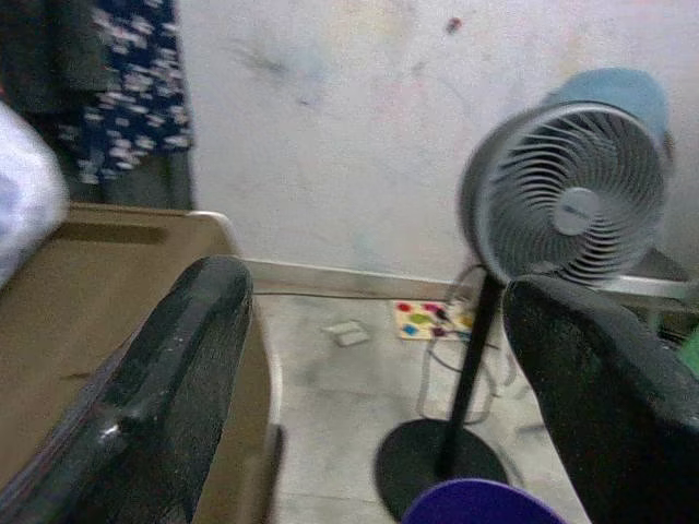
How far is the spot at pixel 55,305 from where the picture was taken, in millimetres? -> 277
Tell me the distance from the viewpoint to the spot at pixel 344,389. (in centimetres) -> 113.4
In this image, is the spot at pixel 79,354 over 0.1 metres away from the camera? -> yes
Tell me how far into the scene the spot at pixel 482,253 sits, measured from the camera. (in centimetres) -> 56.9
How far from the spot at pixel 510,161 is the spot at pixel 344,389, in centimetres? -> 78.0
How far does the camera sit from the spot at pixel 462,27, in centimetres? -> 114.7
